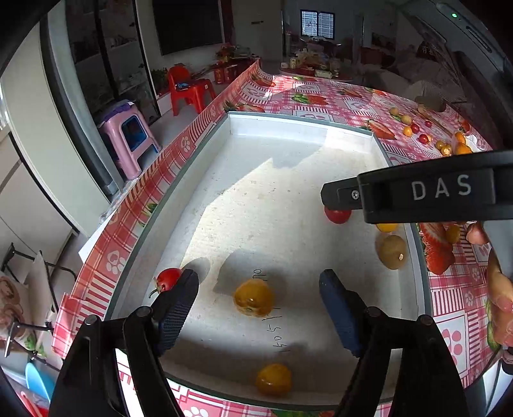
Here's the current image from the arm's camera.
**If a scanner bar swept this photo starting at its right side, which would it pass over later, the yellow tomato at <253, 302> or the brown kiwi?**
the yellow tomato

**Suppose the brown kiwi stays put and the yellow tomato at <253, 302> is blown away from it. Would the yellow tomato at <253, 302> drift to the right in the photo?**
no

